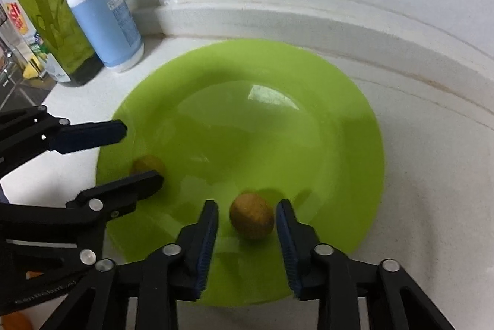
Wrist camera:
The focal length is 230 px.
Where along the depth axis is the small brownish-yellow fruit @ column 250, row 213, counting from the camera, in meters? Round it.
0.12 m from the camera.
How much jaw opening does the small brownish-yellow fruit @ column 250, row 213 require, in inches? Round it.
It measures about 1 in.
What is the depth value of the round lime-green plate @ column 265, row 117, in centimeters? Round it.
18 cm, roughly.
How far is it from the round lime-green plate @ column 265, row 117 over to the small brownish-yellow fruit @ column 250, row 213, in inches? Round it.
Roughly 3 in in a straight line.
